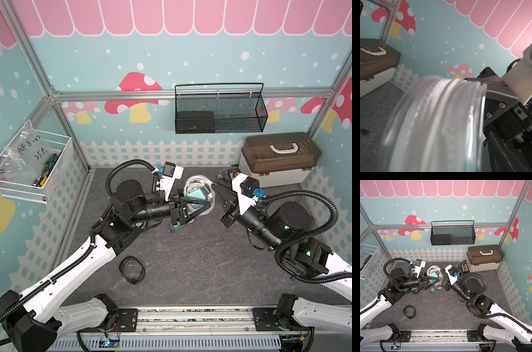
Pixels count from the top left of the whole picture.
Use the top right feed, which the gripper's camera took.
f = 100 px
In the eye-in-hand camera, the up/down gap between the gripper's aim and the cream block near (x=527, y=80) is 3.2 cm up.
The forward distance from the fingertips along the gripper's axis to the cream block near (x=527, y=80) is 5.7 cm.
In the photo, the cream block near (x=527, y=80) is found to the right of the gripper.
